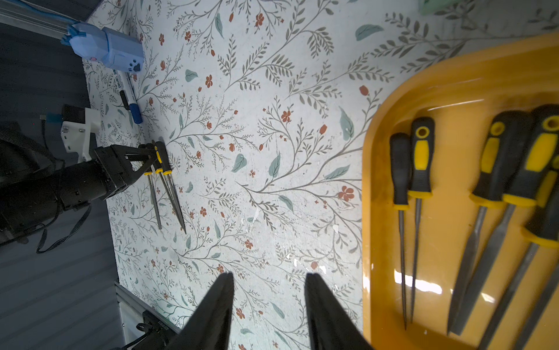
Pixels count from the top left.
Input: How far is the spot at (232, 94) away from the spot at (479, 302)? (in mm) Answer in JSON.
Output: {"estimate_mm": 327}
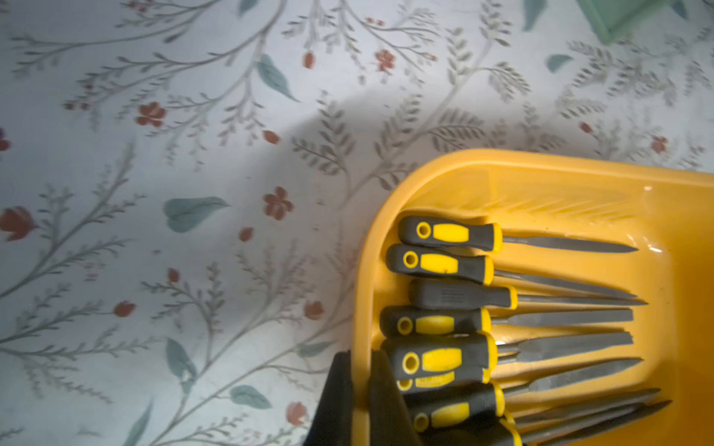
Input: How far is the spot at (358, 408) away from the spot at (362, 214)? (in mm) Answer in JSON.
Output: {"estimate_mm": 91}
